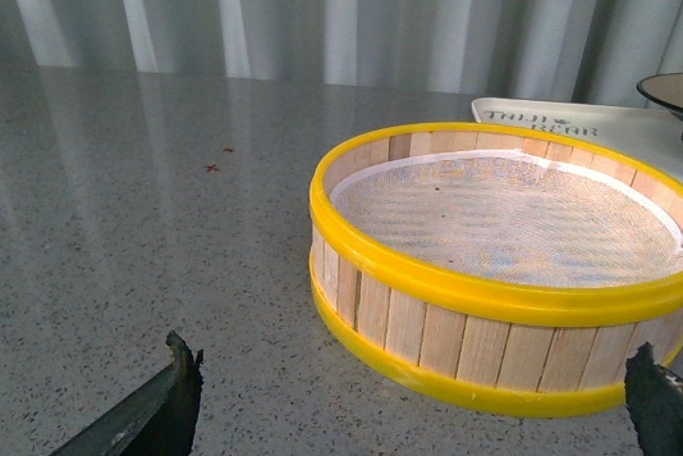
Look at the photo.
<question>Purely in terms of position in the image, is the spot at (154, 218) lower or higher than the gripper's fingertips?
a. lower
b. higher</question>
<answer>b</answer>
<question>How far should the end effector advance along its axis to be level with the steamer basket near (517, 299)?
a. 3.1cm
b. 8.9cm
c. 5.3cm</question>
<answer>b</answer>
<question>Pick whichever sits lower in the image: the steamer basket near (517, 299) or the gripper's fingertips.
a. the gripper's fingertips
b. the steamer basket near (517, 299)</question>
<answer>a</answer>
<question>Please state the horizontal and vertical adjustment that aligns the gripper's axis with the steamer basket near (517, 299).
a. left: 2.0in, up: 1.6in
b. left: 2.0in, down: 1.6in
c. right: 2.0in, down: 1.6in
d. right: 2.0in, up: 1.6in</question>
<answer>c</answer>
